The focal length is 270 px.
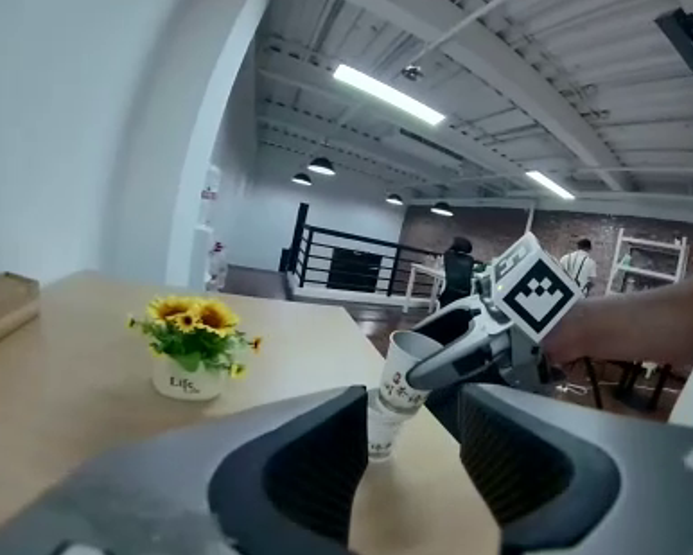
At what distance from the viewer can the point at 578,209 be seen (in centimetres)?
350.9

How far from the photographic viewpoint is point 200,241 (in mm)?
1848

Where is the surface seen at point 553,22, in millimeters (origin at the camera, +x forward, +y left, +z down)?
(1079, -1427, -1852)

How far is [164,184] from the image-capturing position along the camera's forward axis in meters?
1.083

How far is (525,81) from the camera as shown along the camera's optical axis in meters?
1.626

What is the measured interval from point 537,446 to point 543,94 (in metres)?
2.916

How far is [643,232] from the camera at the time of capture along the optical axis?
98.73 inches

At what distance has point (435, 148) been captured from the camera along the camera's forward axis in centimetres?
394.0

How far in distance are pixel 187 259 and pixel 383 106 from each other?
10.076 feet

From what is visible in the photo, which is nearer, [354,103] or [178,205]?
[178,205]

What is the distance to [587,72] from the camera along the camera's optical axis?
4.416 ft

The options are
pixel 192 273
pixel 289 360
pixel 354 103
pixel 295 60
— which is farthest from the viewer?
pixel 354 103

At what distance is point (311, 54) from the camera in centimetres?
251.2

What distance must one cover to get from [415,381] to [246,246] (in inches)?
187.22

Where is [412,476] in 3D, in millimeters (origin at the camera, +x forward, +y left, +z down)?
(353, -84, 299)

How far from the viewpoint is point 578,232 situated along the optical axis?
350.1 centimetres

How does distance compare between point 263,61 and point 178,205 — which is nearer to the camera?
point 178,205

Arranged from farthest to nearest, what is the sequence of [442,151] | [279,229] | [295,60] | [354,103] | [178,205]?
[279,229], [442,151], [354,103], [295,60], [178,205]

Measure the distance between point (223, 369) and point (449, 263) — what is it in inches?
110.86

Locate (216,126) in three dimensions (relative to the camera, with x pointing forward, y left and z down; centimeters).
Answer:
(138.3, 77.8, -83.4)

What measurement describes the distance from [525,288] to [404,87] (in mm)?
3428

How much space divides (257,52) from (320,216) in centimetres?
267.8

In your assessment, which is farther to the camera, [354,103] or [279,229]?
[279,229]
